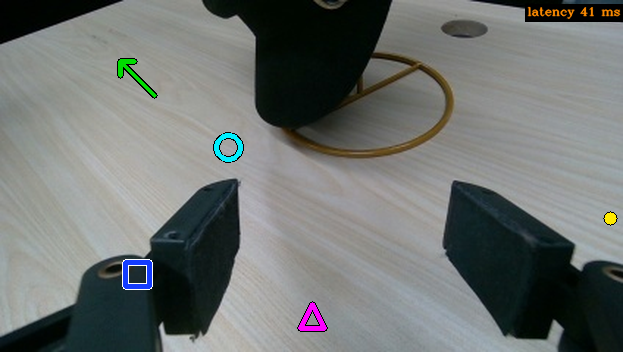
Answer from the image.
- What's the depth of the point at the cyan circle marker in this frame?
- About 0.261 m.
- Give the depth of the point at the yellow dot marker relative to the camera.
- The depth is 0.183 m.
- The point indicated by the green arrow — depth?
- Close to 0.396 m.
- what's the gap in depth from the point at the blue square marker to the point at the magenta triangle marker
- I'd say 0.103 m.
